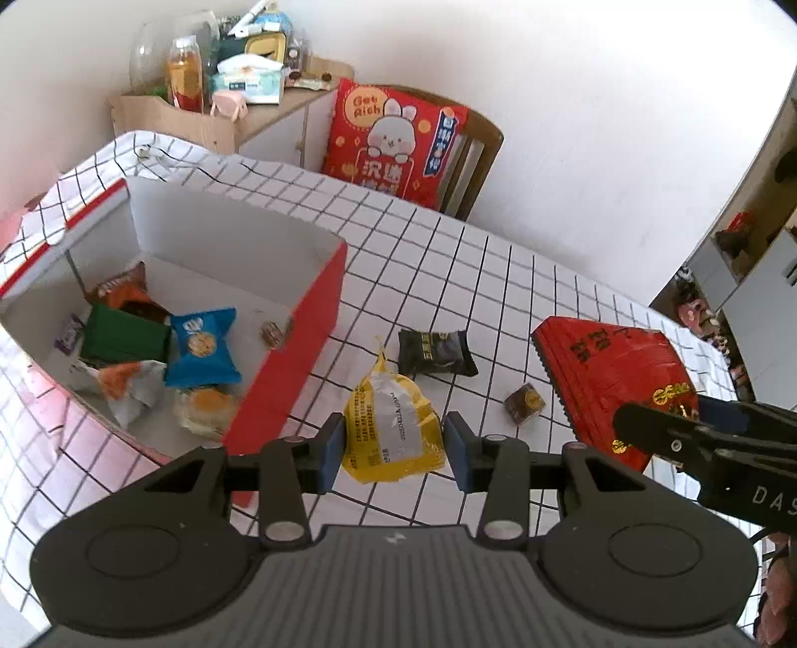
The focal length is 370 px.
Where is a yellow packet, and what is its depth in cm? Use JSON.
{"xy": [394, 435], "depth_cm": 13.2}
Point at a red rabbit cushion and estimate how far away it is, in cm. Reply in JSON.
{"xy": [391, 140], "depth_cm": 89.9}
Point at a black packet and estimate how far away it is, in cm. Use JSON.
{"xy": [422, 352], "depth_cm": 34.5}
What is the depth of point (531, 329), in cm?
43.5
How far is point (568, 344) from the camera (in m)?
0.197
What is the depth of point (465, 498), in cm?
29.1
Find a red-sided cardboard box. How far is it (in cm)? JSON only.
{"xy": [208, 250], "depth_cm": 35.0}
